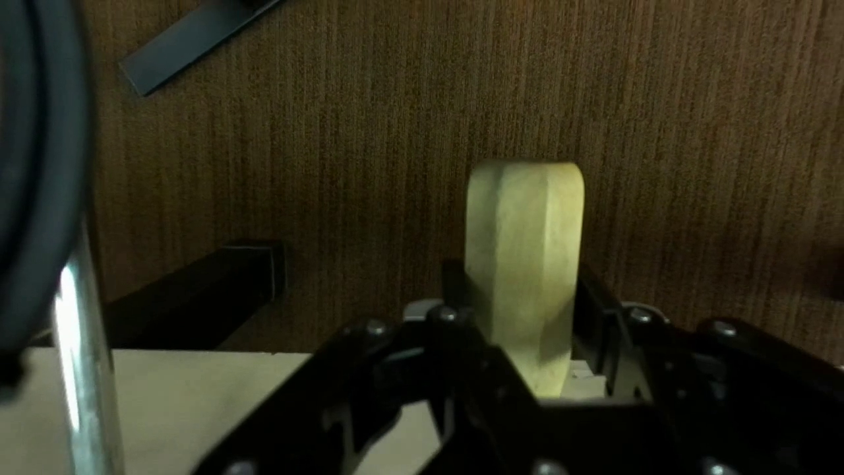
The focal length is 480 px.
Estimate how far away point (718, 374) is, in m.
0.116
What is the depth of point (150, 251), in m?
1.023
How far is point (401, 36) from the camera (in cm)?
91.7
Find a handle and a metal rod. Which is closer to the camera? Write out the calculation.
Handle: pixel (524, 231), depth ~ 13.1 cm
Metal rod: pixel (85, 369), depth ~ 16.0 cm
Depths: 13.1 < 16.0
Closer to the camera: handle
